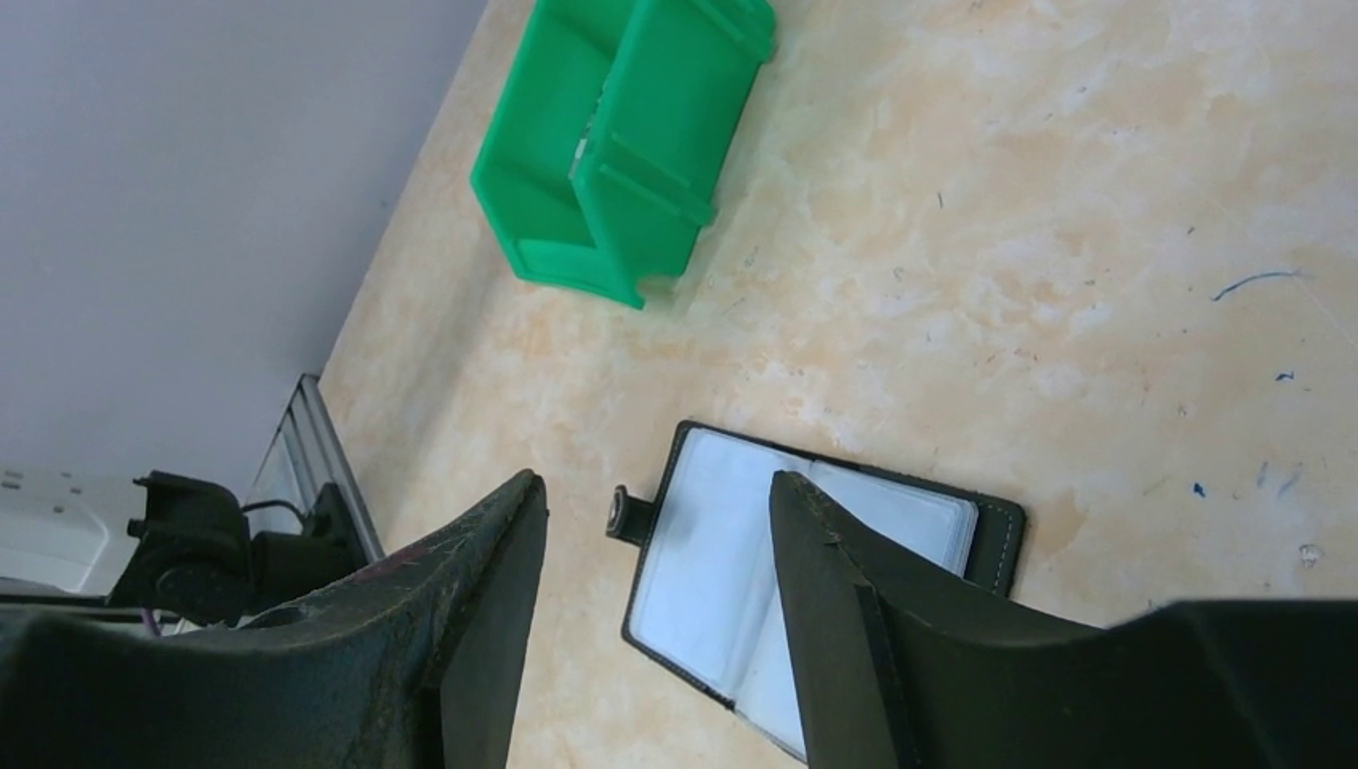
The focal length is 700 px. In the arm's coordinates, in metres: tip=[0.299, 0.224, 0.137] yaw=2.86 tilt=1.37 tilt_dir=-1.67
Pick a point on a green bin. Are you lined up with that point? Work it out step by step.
Green bin: at (596, 172)
Spot straight below the gripper: (918, 563)
Offset right in the picture ≈ -0.081 m
Offset up in the picture ≈ 0.165 m
Picture right, in the arm's axes = (cos(yaw), sin(yaw)) = (cos(2.86), sin(2.86)) = (-0.961, 0.278)
Picture up, in the arm's axes = (-sin(yaw), cos(yaw)) = (-0.278, -0.961)
Move = offset right × picture right + offset up × picture up = -0.081 × (-0.961, 0.278) + 0.165 × (-0.278, -0.961) = (0.032, -0.181) m
Target = tip + move = (0.299, 0.224) + (0.032, -0.181) = (0.331, 0.043) m
Length of the move = √(0.032² + (-0.181)²) = 0.184 m
Lined up (within 0.02 m)? 0.184 ≥ 0.02, so no
